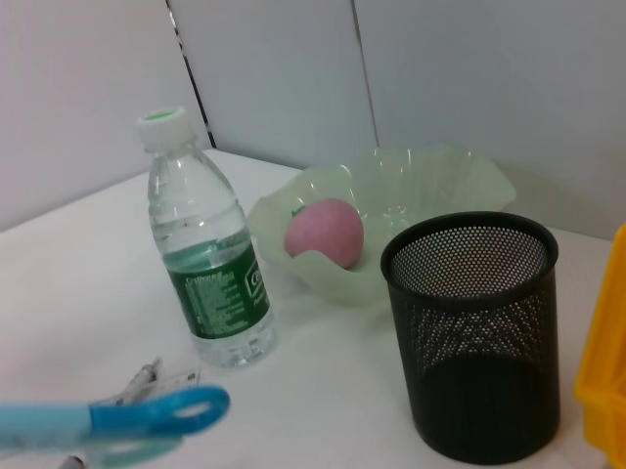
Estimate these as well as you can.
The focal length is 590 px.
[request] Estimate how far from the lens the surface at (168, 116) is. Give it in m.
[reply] Around 0.349 m.
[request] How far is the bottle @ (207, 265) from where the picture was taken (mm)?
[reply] It's about 375 mm away.
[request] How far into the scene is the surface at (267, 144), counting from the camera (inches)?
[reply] The camera is 31.5 in from the surface at (267, 144).
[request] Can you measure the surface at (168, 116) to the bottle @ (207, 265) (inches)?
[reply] Looks like 3.7 in.
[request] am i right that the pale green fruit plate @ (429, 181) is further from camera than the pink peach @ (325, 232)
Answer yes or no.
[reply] yes
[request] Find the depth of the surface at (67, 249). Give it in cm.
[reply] Somewhere near 67.2 cm.
